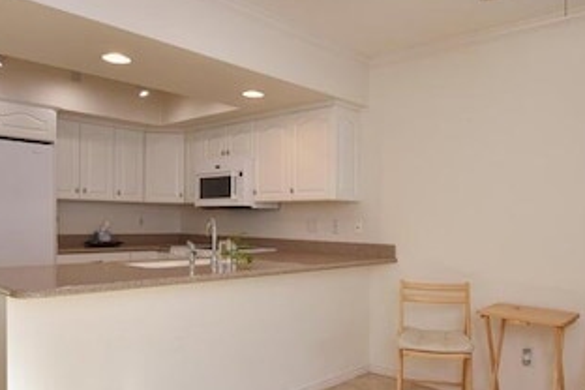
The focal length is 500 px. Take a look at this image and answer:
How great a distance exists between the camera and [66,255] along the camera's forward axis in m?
4.67

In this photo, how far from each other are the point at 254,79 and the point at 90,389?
2032 mm

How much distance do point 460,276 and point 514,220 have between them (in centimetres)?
55

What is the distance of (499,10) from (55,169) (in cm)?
368

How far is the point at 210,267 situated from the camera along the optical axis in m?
3.06

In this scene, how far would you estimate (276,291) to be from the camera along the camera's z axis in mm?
3220

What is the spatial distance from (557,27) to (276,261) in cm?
238

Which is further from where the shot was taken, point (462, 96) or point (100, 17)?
point (462, 96)

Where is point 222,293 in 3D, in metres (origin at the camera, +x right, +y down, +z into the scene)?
(-0.40, 0.58, 2.92)

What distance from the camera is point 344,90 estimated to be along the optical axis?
3.78 metres

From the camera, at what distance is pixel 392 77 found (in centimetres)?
389

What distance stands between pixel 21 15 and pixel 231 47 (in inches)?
41.1

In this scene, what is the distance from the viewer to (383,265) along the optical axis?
389 centimetres

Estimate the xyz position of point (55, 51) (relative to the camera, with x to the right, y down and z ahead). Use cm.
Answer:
(-128, -77, 290)

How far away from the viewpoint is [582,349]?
285cm

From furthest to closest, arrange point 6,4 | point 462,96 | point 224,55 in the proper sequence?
point 462,96 > point 224,55 > point 6,4

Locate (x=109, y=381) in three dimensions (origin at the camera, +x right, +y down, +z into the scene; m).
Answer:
(-0.87, 0.90, 2.43)

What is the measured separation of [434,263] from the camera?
358 cm

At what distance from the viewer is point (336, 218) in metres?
4.25

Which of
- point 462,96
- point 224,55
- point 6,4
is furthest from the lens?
point 462,96

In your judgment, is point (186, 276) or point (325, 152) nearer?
point (186, 276)

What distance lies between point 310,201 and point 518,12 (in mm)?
2125
